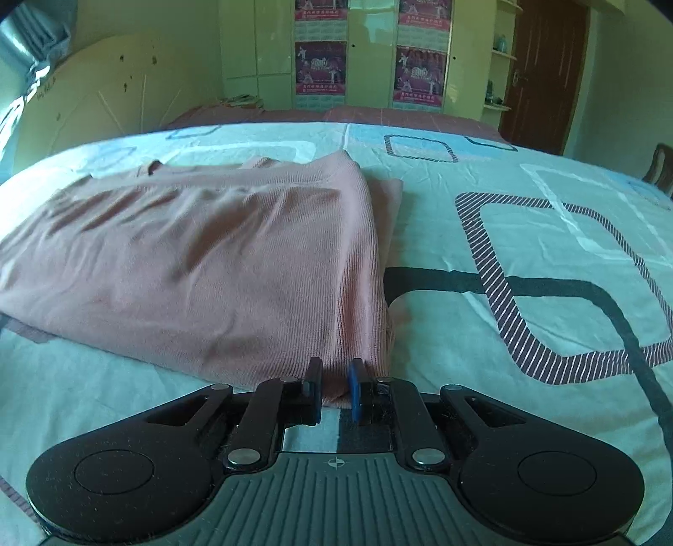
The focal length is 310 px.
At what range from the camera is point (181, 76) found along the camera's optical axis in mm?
1444

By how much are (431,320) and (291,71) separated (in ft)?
8.13

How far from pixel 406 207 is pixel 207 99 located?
227.0cm

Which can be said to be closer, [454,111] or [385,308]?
[385,308]

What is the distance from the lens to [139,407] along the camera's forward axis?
14.0cm

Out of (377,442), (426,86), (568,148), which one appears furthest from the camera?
(568,148)

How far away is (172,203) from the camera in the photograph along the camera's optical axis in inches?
10.83

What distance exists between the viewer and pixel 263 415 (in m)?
0.07

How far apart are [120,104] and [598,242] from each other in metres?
1.74

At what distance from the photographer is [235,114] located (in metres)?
1.62

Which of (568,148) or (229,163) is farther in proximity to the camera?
(568,148)

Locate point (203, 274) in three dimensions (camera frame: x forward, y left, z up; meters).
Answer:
(0.212, 0.096, 0.012)

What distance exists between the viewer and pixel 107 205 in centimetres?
27.8

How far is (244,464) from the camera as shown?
0.05 meters

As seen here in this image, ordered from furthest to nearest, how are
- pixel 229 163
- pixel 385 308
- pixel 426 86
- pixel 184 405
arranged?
pixel 426 86 → pixel 229 163 → pixel 385 308 → pixel 184 405

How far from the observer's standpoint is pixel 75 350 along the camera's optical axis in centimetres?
16.0

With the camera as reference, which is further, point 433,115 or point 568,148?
point 568,148

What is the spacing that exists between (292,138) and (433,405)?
0.47 meters

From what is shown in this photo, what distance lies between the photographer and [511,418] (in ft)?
0.22

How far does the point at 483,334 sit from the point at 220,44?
8.897 ft

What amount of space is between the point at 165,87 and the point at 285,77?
101.0 cm

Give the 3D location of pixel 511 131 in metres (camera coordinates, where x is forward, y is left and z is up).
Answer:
(2.401, -1.674, 1.531)

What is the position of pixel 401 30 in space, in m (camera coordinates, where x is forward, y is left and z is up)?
(1.646, -0.461, 1.879)
